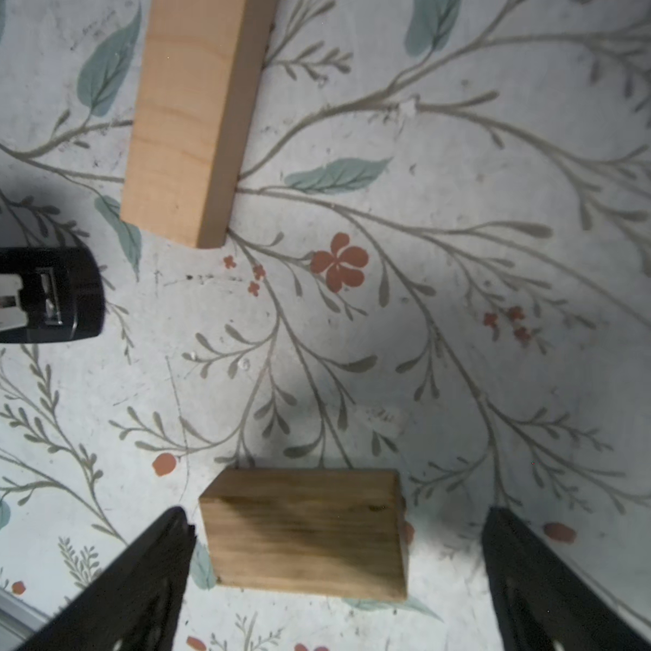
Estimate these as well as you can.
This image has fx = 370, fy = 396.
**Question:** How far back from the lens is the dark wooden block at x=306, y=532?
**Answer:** about 0.10 m

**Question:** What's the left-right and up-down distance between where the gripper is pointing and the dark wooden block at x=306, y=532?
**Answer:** left 0.01 m, then down 0.01 m

